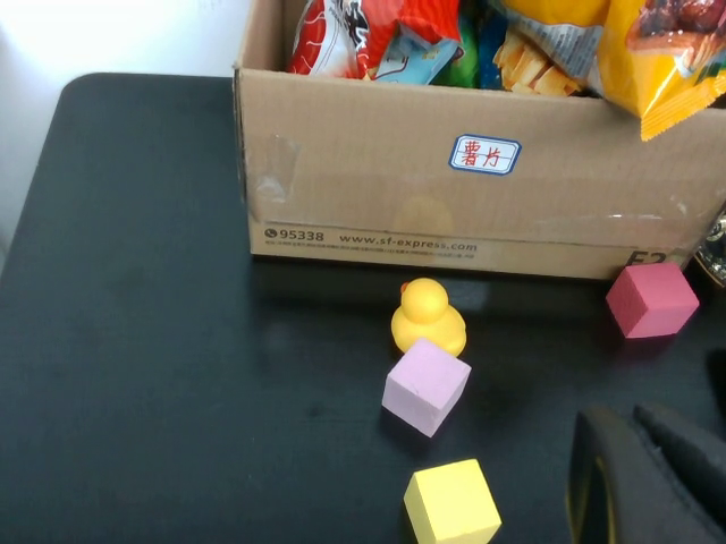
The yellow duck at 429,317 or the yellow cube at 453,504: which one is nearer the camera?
The yellow cube.
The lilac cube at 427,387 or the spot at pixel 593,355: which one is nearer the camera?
The lilac cube at 427,387.
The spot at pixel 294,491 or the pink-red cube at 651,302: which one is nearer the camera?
The spot at pixel 294,491.
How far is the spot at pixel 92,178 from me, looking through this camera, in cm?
54.1 cm.
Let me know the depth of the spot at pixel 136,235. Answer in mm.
505 mm.
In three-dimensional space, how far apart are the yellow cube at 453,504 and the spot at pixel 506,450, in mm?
76 mm.
